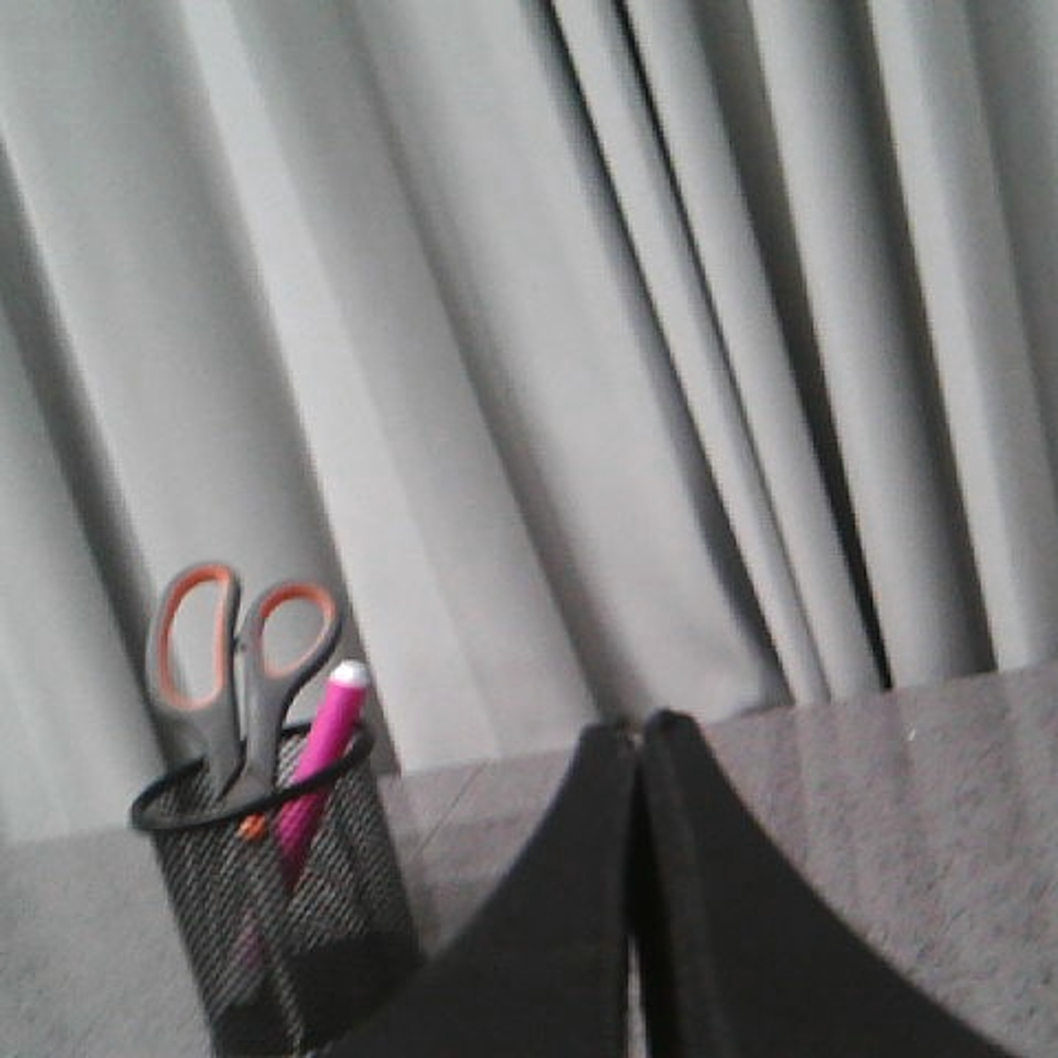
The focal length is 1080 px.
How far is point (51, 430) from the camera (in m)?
0.684
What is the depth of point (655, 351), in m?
0.617
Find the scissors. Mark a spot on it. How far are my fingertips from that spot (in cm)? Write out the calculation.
Where the fingertips would meet: pixel (649, 799), depth ≈ 11.7 cm
Scissors: pixel (241, 770), depth ≈ 43.5 cm
Ahead = object depth - fingertip depth = 43.5 - 11.7 = 31.8 cm
Right of the fingertips ≈ -16.2 cm
Down from the fingertips ≈ 7.4 cm
Straight-line distance = √(ahead² + right² + down²) = √(31.8² + (-16.2)² + 7.4²) = 36.4 cm
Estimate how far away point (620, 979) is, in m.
0.068
